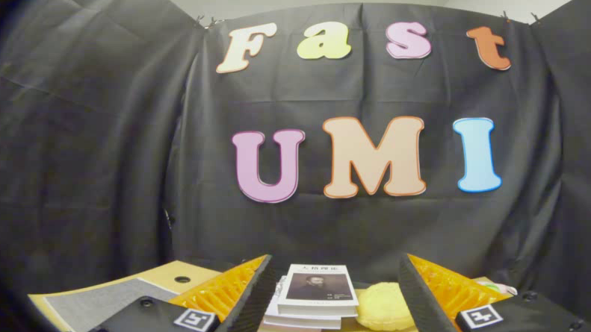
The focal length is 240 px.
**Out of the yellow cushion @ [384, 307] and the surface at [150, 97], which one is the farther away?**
surface at [150, 97]

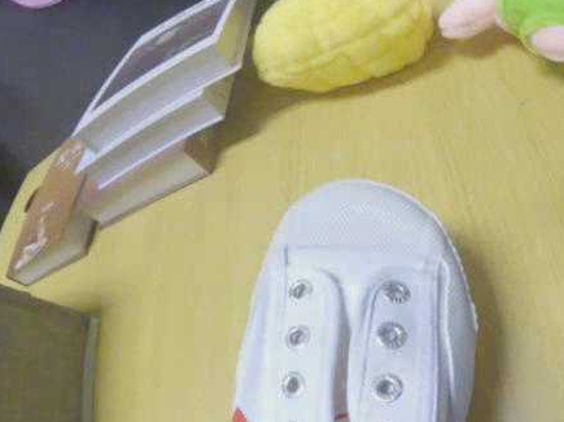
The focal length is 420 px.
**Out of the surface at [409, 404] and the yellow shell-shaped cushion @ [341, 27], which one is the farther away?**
yellow shell-shaped cushion @ [341, 27]

